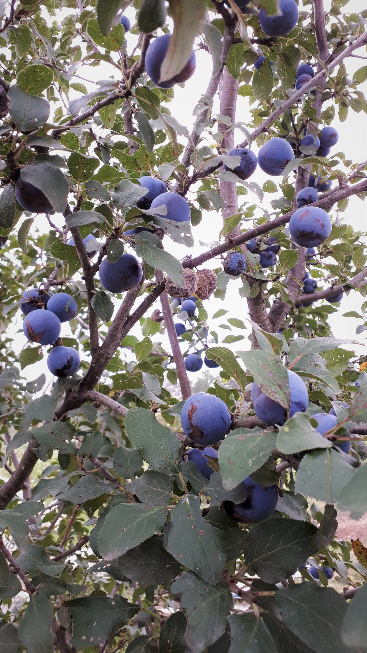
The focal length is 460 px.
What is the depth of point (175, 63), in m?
0.176
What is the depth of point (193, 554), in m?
0.240
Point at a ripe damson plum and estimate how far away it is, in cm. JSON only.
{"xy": [274, 407], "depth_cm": 25.0}
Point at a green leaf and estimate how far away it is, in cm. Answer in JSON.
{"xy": [194, 541], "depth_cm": 24.4}
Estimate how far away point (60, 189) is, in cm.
27.3
